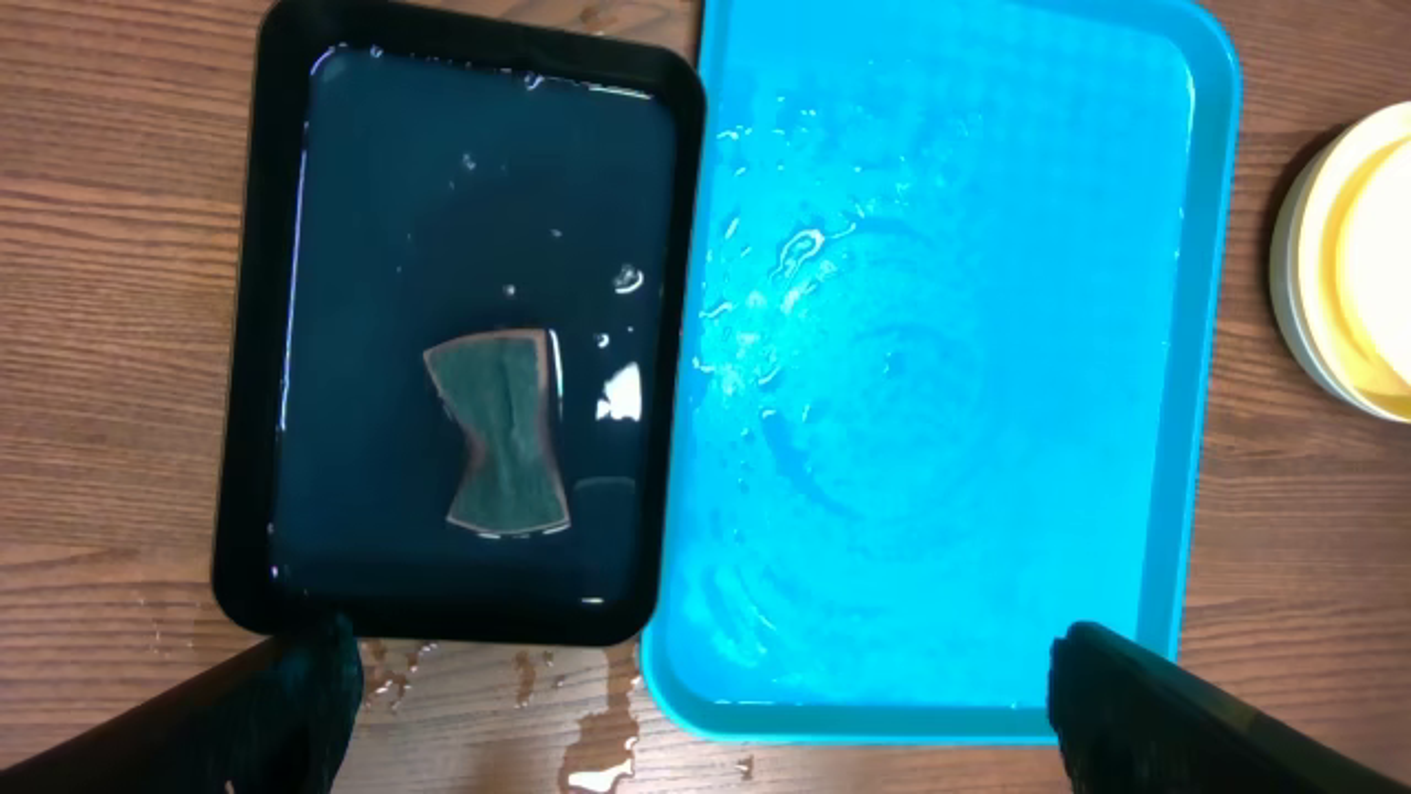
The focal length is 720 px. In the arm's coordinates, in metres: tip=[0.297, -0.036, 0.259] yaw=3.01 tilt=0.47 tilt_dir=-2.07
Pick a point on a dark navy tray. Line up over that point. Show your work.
Dark navy tray: pixel (461, 153)
Spot straight below the gripper: (610, 456)
Error right in the image ≈ -0.071 m
Error up in the image ≈ 0.144 m
Image right, in the arm's axes = (cos(yaw), sin(yaw)) = (cos(3.01), sin(3.01)) = (-0.991, 0.131)
Image up, in the arm's axes = (-sin(yaw), cos(yaw)) = (-0.131, -0.991)
Move = error right × image right + error up × image up = -0.071 × (-0.991, 0.131) + 0.144 × (-0.131, -0.991) = (0.051, -0.152) m
New position = tip + move = (0.297, -0.036) + (0.051, -0.152) = (0.348, -0.188) m
Length of the move = √(0.051² + (-0.152)²) = 0.160 m
Already lined up (within 0.02 m)? 0.160 ≥ 0.02, so no
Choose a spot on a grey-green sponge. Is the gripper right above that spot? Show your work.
Grey-green sponge: pixel (505, 431)
Spot straight below the gripper: (610, 456)
Error right in the image ≈ -0.047 m
Error up in the image ≈ 0.014 m
Image right, in the arm's axes = (cos(yaw), sin(yaw)) = (cos(3.01), sin(3.01)) = (-0.991, 0.131)
Image up, in the arm's axes = (-sin(yaw), cos(yaw)) = (-0.131, -0.991)
Move = error right × image right + error up × image up = -0.047 × (-0.991, 0.131) + 0.014 × (-0.131, -0.991) = (0.045, -0.020) m
New position = tip + move = (0.297, -0.036) + (0.045, -0.020) = (0.342, -0.056) m
Length of the move = √(0.045² + (-0.020)²) = 0.049 m
Lined up (within 0.02 m)? 0.049 ≥ 0.02, so no
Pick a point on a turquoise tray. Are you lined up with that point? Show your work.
Turquoise tray: pixel (949, 351)
Spot straight below the gripper: (610, 456)
Error right in the image ≈ 0.181 m
Error up in the image ≈ 0.056 m
Image right, in the arm's axes = (cos(yaw), sin(yaw)) = (cos(3.01), sin(3.01)) = (-0.991, 0.131)
Image up, in the arm's axes = (-sin(yaw), cos(yaw)) = (-0.131, -0.991)
Move = error right × image right + error up × image up = 0.181 × (-0.991, 0.131) + 0.056 × (-0.131, -0.991) = (-0.187, -0.032) m
New position = tip + move = (0.297, -0.036) + (-0.187, -0.032) = (0.110, -0.068) m
Length of the move = √((-0.187)² + (-0.032)²) = 0.190 m
Lined up (within 0.02 m)? 0.190 ≥ 0.02, so no
